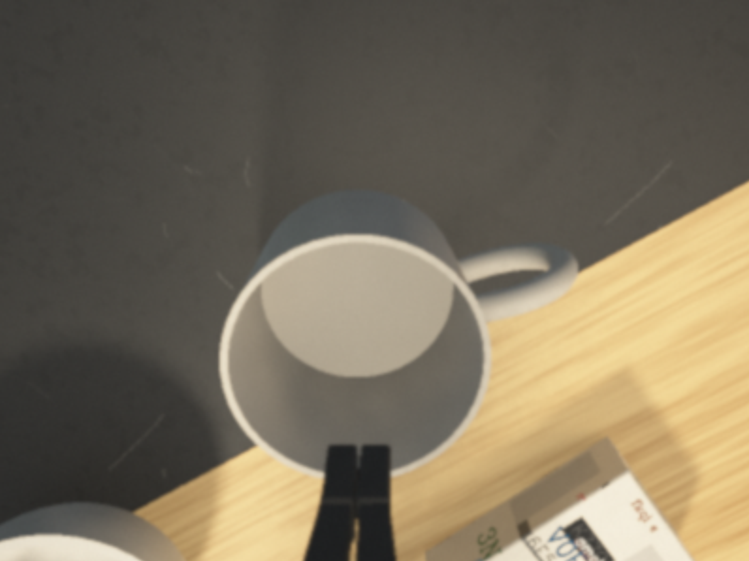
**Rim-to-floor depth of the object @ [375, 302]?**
7 cm

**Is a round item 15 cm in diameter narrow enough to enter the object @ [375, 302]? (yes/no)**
No

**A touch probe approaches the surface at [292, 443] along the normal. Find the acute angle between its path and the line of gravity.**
89°

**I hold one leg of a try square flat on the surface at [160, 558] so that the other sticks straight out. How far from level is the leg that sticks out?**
8°

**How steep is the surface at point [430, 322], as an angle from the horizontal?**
1°

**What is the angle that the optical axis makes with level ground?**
70°

